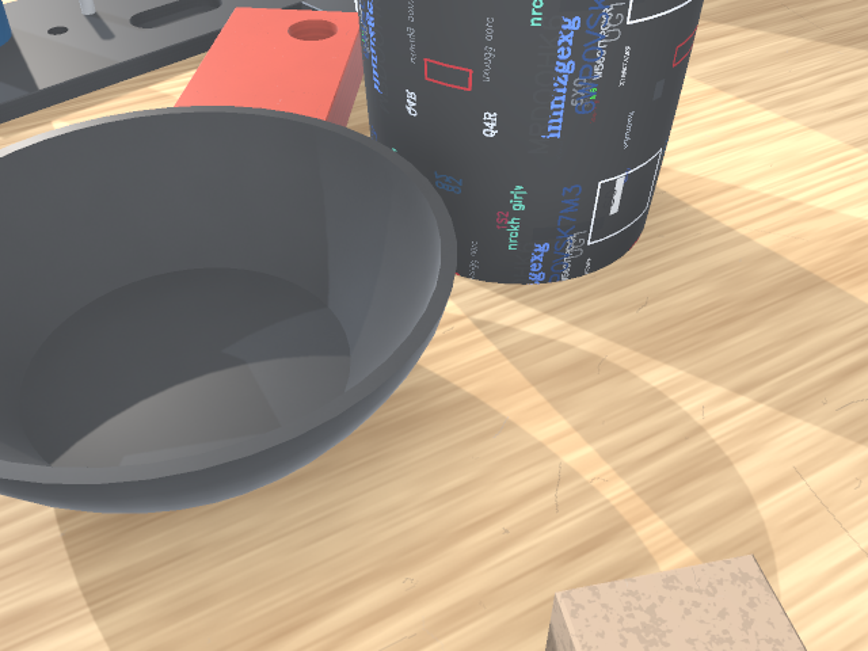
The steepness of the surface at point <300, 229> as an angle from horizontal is 53 degrees.
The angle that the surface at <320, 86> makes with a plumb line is 90 degrees.
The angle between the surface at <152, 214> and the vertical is 36 degrees.
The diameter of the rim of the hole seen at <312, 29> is 21 mm.
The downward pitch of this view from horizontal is 42 degrees.
